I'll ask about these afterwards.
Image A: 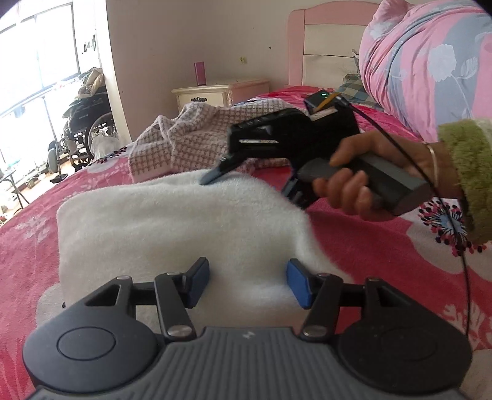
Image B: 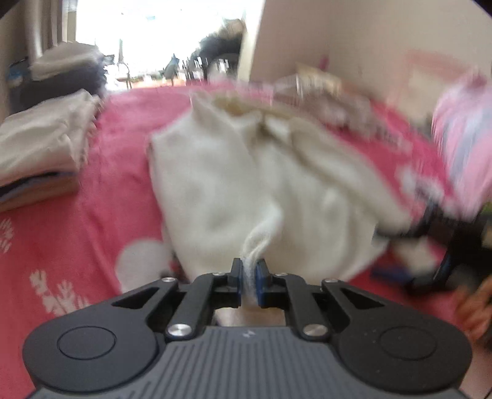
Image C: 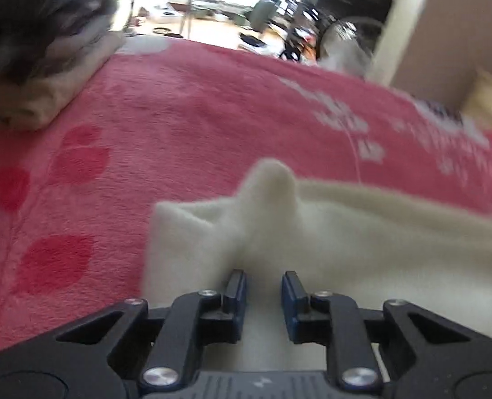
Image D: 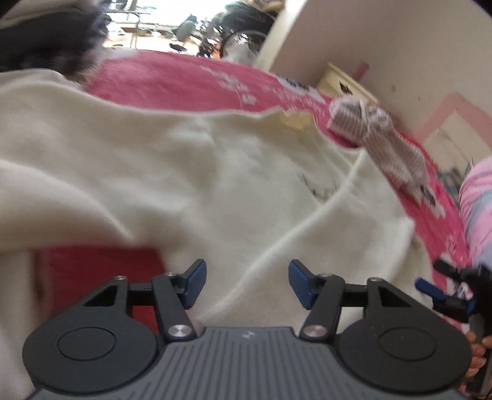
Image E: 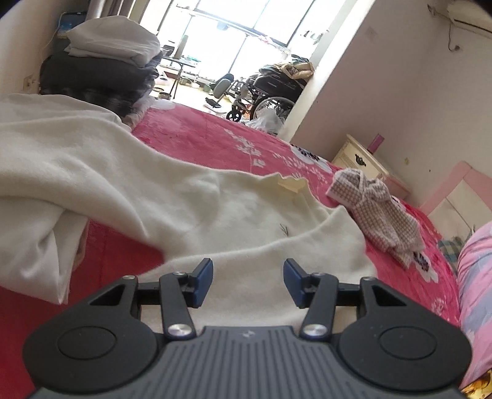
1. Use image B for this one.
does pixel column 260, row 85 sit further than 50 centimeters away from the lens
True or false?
true
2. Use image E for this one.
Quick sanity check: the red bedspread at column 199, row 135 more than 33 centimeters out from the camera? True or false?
true
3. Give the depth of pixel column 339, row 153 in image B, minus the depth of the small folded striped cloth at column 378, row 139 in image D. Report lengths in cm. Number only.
-11.4
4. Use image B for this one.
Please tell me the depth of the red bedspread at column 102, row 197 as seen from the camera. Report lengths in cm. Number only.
25.6
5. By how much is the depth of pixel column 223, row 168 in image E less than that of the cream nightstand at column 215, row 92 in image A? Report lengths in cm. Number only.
68.1
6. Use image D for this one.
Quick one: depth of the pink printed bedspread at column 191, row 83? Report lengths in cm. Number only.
40.0
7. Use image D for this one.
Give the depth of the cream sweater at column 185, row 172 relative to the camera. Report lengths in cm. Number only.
23.5
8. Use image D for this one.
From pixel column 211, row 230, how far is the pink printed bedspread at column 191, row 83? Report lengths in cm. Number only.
34.6
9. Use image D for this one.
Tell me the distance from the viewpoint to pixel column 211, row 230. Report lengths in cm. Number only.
20.4
